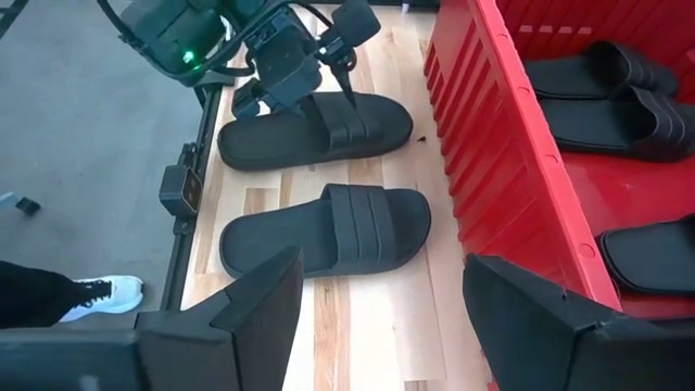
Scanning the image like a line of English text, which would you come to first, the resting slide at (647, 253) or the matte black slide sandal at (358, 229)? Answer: the matte black slide sandal
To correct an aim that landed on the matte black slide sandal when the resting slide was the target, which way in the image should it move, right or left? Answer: right
